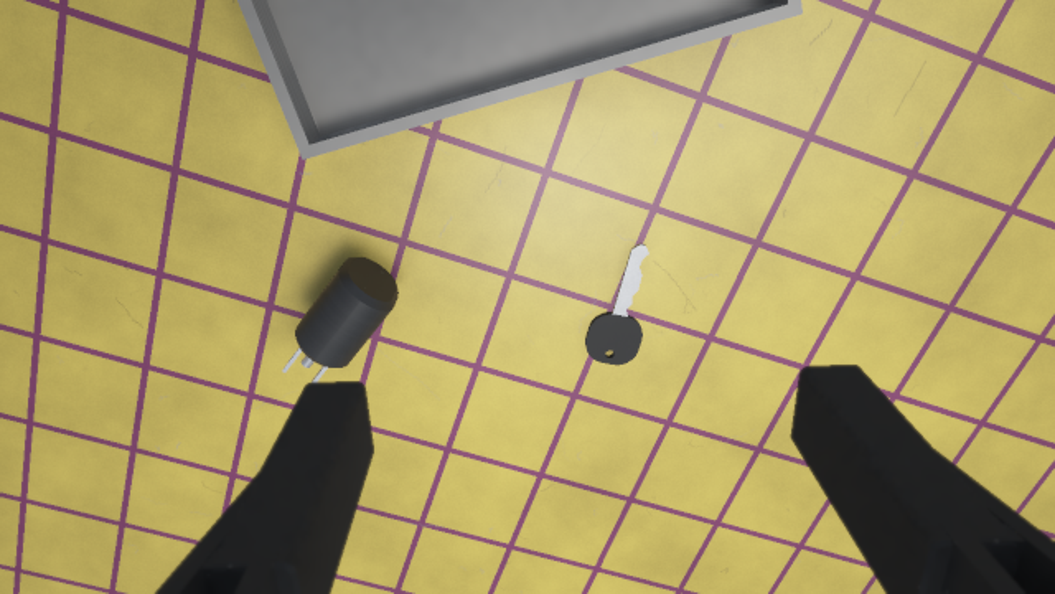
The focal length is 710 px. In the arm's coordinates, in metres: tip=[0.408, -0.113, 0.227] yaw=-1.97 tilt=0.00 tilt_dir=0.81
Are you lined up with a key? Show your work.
Key: at (618, 322)
Spot straight below the gripper: (545, 165)
Error right in the picture ≈ 0.031 m
Error up in the picture ≈ -0.071 m
Picture right, in the arm's axes = (cos(yaw), sin(yaw)) = (cos(-1.97), sin(-1.97)) = (-0.389, -0.921)
Picture up, in the arm's axes = (-sin(yaw), cos(yaw)) = (0.921, -0.389)
Move = error right × picture right + error up × picture up = 0.031 × (-0.389, -0.921) + (-0.071) × (0.921, -0.389) = (-0.077, -0.001) m
Goal = tip + move = (0.408, -0.113) + (-0.077, -0.001) = (0.331, -0.114) m
Distance to move = √((-0.077)² + (-0.001)²) = 0.077 m
Lined up (within 0.02 m)? 0.077 ≥ 0.02, so no
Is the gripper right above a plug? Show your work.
Plug: at (345, 315)
Spot straight below the gripper: (545, 165)
Error right in the picture ≈ -0.081 m
Error up in the picture ≈ -0.048 m
Picture right, in the arm's axes = (cos(yaw), sin(yaw)) = (cos(-1.97), sin(-1.97)) = (-0.389, -0.921)
Picture up, in the arm's axes = (-sin(yaw), cos(yaw)) = (0.921, -0.389)
Move = error right × picture right + error up × picture up = -0.081 × (-0.389, -0.921) + (-0.048) × (0.921, -0.389) = (-0.013, 0.093) m
Goal = tip + move = (0.408, -0.113) + (-0.013, 0.093) = (0.395, -0.020) m
Distance to move = √((-0.013)² + 0.093²) = 0.094 m
Lined up (within 0.02 m)? 0.094 ≥ 0.02, so no
